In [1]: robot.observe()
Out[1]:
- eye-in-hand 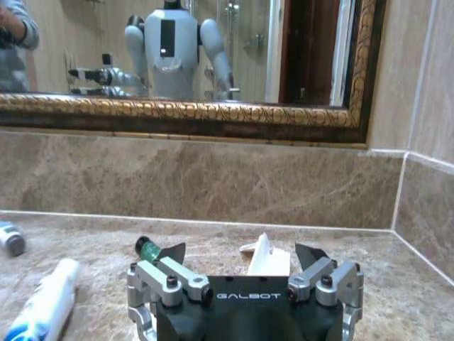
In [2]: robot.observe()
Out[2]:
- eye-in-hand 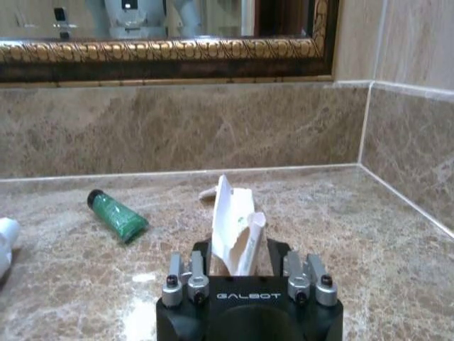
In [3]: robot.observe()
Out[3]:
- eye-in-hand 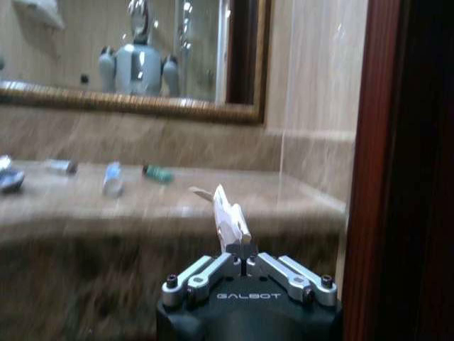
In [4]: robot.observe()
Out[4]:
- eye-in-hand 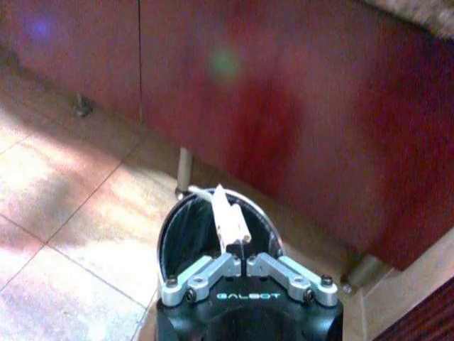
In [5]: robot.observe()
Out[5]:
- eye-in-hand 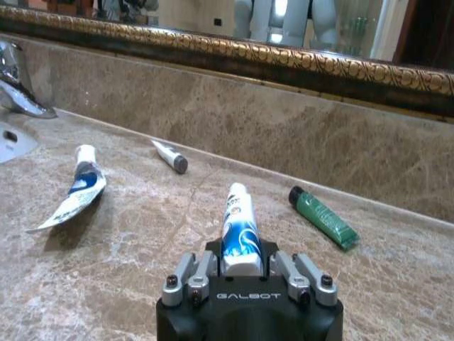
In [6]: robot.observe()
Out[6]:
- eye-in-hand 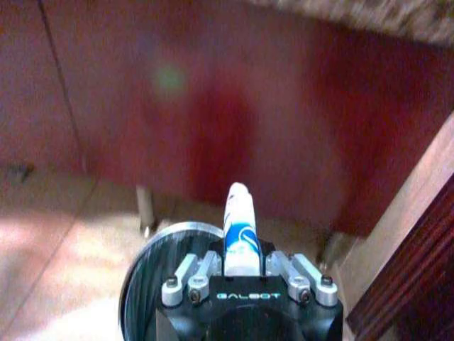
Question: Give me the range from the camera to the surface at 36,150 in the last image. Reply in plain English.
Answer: Its depth is about 57.2 cm.

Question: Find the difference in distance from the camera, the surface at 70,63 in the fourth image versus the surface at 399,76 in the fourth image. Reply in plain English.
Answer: Roughly 21.6 cm.

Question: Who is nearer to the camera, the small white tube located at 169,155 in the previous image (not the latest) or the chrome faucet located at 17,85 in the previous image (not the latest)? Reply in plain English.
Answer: That's the small white tube.

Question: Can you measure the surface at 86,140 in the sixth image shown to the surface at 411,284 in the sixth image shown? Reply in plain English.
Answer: 77.6 cm

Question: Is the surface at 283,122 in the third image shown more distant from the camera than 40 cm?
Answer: yes

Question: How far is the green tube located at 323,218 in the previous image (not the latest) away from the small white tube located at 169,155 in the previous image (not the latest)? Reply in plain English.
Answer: Best guess: 26.1 cm.

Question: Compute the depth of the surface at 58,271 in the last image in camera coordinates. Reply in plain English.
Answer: 63.9 cm, roughly.

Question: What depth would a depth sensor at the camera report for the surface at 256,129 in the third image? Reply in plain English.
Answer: 84.6 cm.

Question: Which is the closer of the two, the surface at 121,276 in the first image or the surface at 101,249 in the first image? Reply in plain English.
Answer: The nearer one is the surface at 121,276 in the first image.

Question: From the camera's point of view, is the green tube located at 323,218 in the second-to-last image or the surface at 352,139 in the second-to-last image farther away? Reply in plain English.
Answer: The surface at 352,139 in the second-to-last image sits farther back.

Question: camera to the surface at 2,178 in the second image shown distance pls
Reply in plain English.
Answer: 42.2 cm.

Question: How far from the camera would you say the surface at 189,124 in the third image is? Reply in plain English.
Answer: Depth: 78.6 cm.

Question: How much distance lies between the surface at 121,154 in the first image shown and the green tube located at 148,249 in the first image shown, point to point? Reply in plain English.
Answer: 17.7 cm

